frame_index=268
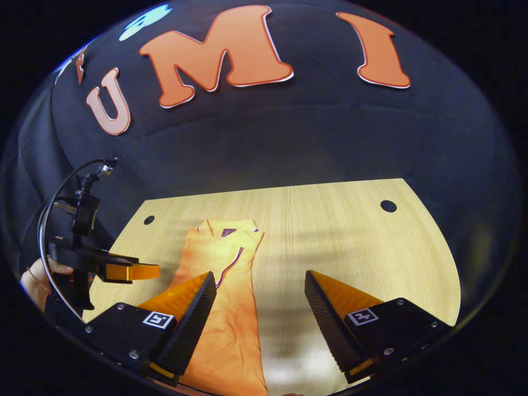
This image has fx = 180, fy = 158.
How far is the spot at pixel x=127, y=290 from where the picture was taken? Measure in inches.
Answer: 12.7
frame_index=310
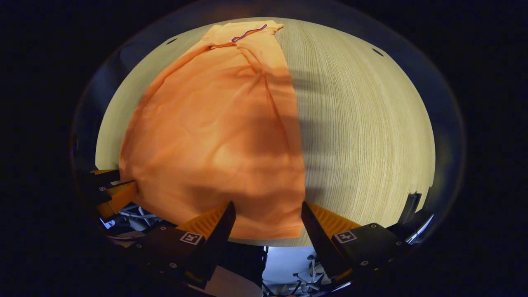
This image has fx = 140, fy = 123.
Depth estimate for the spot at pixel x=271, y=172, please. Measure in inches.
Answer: 5.5
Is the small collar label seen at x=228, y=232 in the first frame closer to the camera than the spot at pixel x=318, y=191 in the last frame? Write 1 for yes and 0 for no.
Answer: 0
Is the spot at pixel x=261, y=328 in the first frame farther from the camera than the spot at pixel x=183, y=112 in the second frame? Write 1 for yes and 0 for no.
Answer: 1
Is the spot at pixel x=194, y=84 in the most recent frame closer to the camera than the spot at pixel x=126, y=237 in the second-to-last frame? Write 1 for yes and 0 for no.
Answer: 1
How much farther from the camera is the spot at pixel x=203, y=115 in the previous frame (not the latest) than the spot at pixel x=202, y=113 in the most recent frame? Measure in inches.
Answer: 10.2
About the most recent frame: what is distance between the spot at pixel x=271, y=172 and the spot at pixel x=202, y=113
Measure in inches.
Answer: 4.7
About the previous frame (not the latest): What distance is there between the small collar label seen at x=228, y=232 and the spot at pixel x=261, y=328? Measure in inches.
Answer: 11.9
